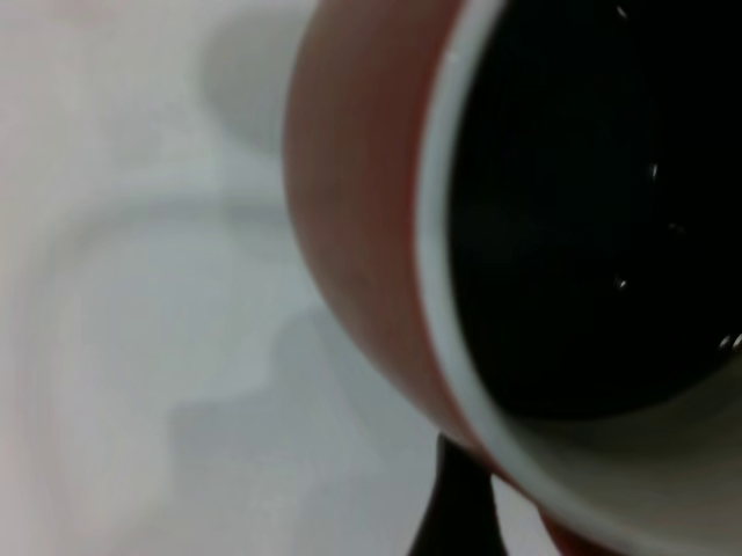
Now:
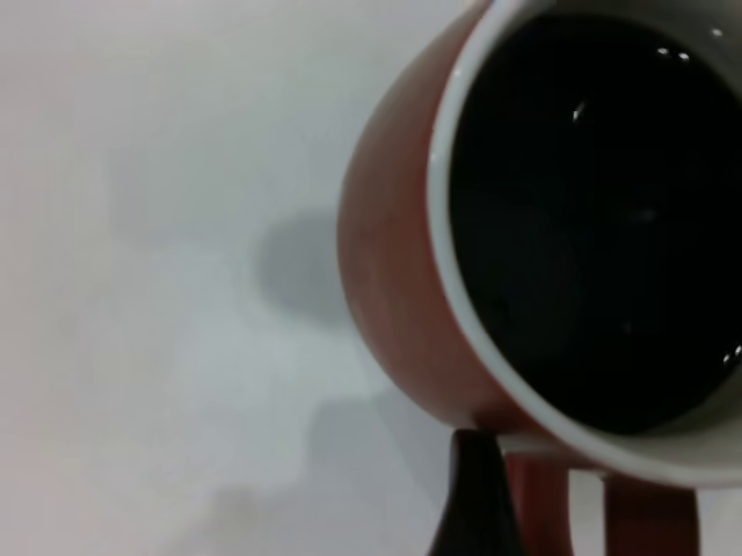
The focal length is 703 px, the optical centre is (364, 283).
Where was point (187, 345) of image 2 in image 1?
out of view
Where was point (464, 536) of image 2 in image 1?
on the gripper
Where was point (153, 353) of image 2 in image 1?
out of view
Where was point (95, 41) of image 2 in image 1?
out of view
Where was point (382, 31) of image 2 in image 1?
out of view
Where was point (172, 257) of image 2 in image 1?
out of view
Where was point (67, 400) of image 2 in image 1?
out of view
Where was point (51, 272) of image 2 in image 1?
out of view
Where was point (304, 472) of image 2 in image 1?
out of view
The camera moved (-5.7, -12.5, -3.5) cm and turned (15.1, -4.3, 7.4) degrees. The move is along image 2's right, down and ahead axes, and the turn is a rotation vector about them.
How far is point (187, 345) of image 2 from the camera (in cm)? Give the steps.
Same point in image 1: out of view, so can't triangulate
Depth ≈ 18.6 cm
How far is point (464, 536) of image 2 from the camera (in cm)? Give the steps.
Same point in image 1: it moves with the camera, so can't triangulate
Depth ≈ 9.1 cm
